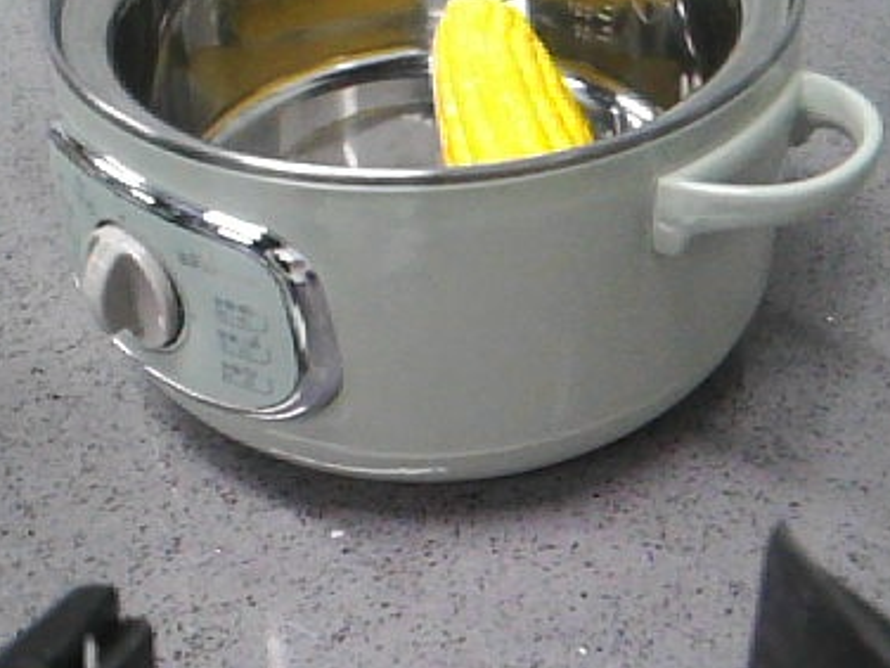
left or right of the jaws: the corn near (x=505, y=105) right
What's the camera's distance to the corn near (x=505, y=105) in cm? 39.0 centimetres
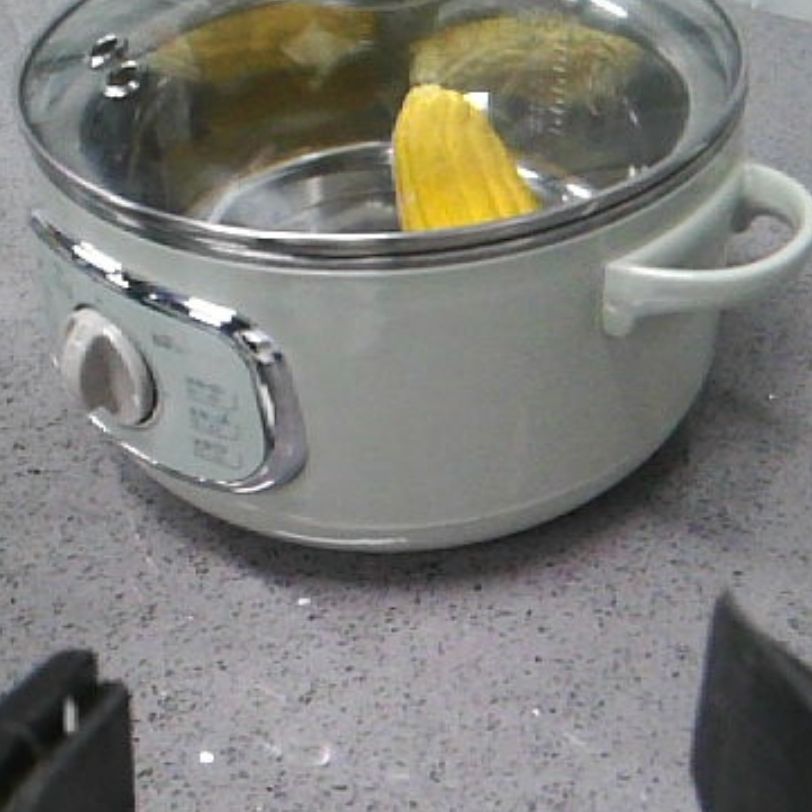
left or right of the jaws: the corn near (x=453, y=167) right
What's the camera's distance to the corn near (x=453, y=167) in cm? 40.4 centimetres
